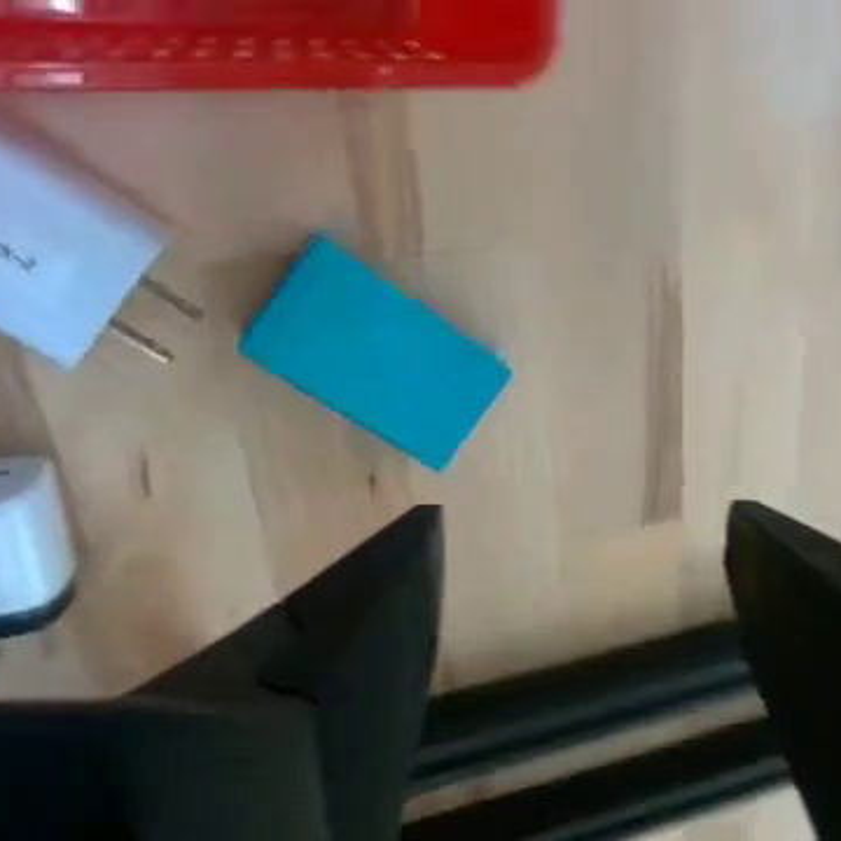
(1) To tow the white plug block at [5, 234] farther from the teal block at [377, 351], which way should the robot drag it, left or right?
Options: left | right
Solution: left
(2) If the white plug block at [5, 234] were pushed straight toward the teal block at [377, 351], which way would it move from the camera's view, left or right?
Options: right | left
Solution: right
